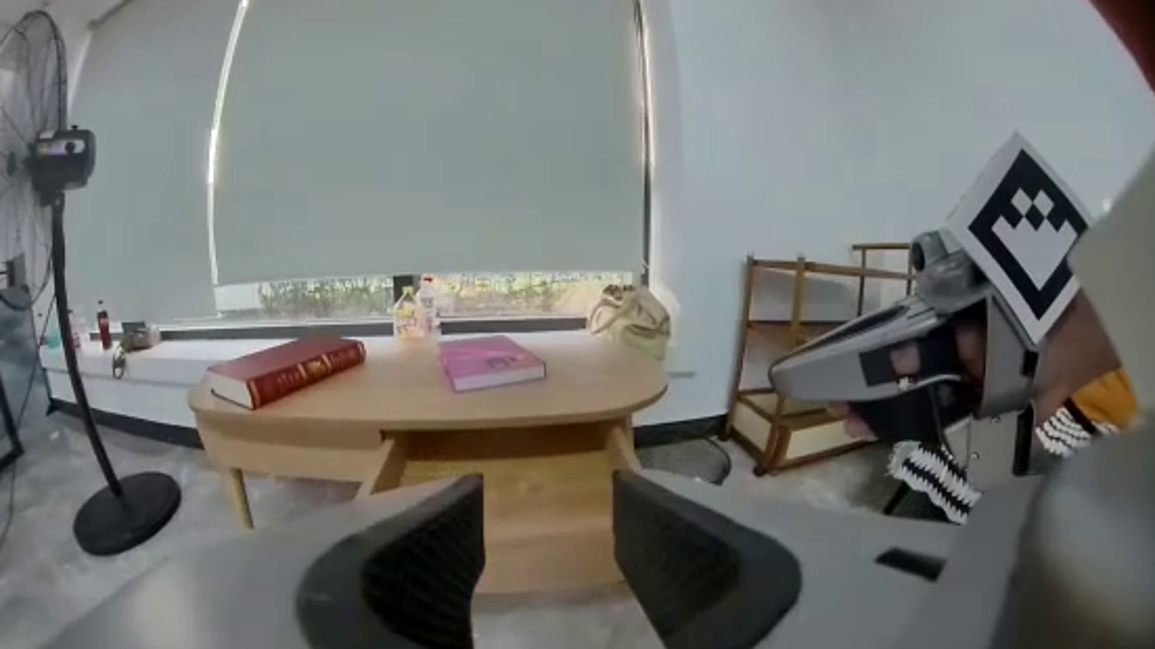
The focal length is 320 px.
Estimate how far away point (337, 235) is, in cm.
99.7
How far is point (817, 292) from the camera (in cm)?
104.3
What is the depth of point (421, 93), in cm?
92.9
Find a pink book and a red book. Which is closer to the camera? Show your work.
Pink book: at (494, 361), depth: about 55.8 cm
Red book: at (285, 369), depth: about 46.5 cm
Depths: 46.5 < 55.8
Closer: red book
